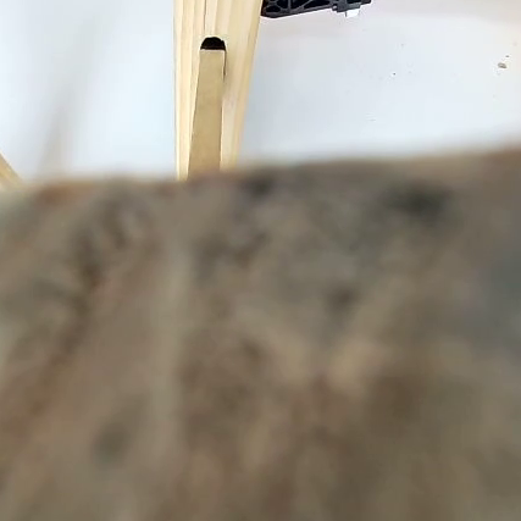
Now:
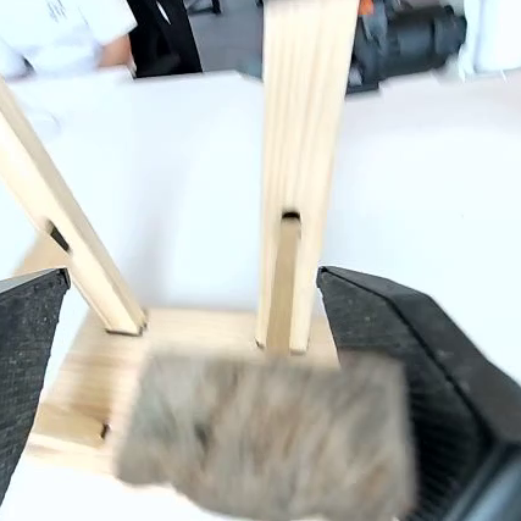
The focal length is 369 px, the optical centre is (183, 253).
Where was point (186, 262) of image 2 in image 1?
[100, 97]
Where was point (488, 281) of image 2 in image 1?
[402, 135]
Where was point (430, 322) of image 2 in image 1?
on the gripper
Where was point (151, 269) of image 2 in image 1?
[60, 102]
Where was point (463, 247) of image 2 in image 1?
[388, 99]
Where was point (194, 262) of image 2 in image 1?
[110, 98]
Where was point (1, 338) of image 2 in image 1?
on the gripper
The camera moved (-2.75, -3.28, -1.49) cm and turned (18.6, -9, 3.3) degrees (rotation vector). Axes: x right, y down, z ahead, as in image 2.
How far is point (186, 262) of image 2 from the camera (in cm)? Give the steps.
Same point in image 1: (100, 97)
Lens distortion: small
Without the rotation = (100, 97) rotated by (-18.6, 9, -3.3) degrees = (159, 230)
Parallax in y = 230 - 262 = -32 px
Pixels from centre = 230 - 253 = -23 px
Depth = (focal length * move down - pixels from centre * move ahead) / parallax = (369 * (-3.28) - (-23) * (-1.49)) / (-32) = (-1210.32 - 34.27) / (-32) = -1244.59 / (-32) = 38.9 cm
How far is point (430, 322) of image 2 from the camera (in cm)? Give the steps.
Same point in image 1: it moves with the camera, so can't triangulate
Depth ≈ 6.3 cm
